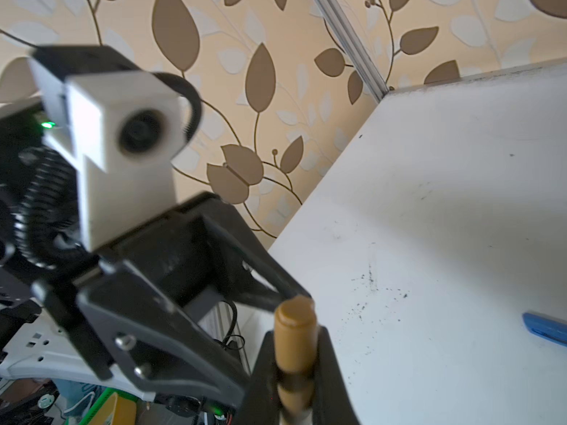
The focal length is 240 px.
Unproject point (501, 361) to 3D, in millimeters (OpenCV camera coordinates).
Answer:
(216, 138, 236)

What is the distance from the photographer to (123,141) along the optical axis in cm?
9.9

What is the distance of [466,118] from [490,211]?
0.208m

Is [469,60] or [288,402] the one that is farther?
[469,60]

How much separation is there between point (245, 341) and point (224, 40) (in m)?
0.653

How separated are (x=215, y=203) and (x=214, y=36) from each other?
573 millimetres

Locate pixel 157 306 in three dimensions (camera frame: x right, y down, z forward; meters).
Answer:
(-0.054, 0.038, 0.108)

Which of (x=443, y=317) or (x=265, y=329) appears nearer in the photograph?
(x=443, y=317)

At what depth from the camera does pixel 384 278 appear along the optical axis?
377 mm

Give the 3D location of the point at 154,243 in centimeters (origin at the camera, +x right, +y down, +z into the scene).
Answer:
(-6.6, 1.5, 12.9)

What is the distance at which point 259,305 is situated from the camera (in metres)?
0.154

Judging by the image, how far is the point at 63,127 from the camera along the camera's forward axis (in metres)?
0.099

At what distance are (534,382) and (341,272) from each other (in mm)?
265

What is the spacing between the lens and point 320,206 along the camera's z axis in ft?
2.025

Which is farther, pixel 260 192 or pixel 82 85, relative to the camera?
pixel 260 192

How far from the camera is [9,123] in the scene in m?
0.133

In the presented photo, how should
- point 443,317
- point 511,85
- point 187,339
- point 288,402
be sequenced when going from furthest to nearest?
1. point 511,85
2. point 443,317
3. point 187,339
4. point 288,402

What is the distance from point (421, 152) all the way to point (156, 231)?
48.9 cm

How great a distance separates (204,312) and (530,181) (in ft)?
1.338

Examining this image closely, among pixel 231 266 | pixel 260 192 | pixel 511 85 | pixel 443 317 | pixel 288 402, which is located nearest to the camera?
pixel 288 402

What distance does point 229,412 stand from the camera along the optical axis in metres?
0.423

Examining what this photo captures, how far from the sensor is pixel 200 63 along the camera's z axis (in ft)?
1.883

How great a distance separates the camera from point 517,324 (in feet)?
0.792
